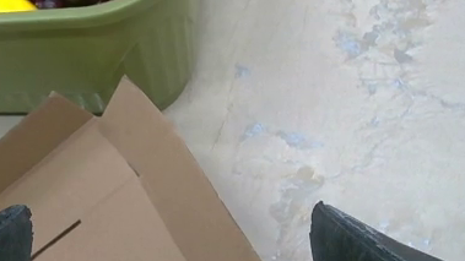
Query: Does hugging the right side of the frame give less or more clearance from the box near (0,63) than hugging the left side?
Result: More
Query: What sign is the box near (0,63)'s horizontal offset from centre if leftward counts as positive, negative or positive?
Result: Positive
